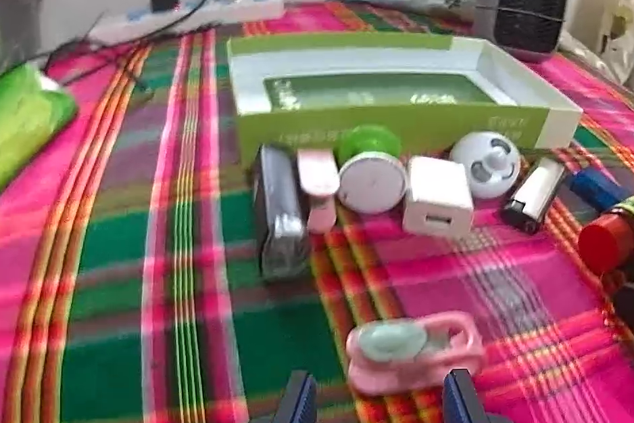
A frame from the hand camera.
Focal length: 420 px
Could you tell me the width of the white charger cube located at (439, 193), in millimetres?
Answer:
Around 31mm, I'd say.
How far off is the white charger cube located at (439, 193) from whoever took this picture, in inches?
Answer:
Roughly 7.6in.
